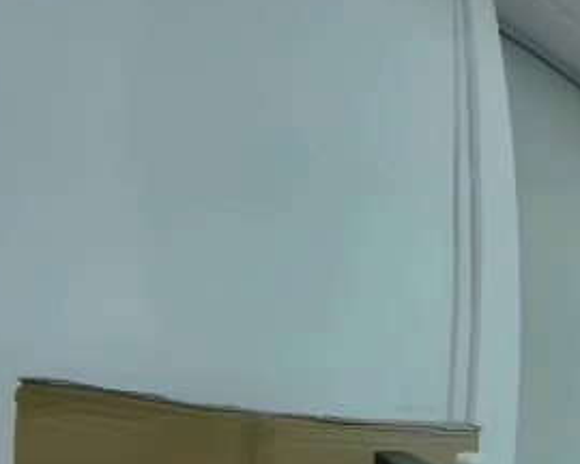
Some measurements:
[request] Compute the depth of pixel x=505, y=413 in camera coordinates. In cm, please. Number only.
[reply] 36.3
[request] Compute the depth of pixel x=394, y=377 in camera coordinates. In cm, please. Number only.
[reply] 40.7
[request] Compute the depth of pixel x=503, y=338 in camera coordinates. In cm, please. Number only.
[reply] 41.7
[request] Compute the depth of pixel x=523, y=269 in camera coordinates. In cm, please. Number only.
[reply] 74.5
